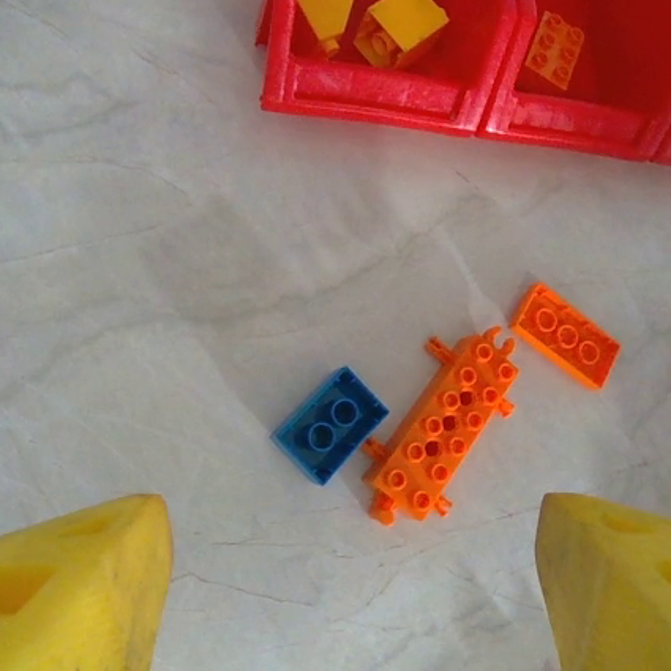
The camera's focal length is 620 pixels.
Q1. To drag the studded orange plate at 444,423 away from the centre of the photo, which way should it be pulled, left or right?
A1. Right

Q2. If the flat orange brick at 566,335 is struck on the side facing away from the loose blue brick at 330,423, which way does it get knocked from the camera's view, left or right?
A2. Left

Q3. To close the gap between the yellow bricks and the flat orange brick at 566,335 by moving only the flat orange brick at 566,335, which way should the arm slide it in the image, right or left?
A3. Left

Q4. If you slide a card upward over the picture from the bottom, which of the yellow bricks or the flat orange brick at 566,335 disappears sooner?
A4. The flat orange brick

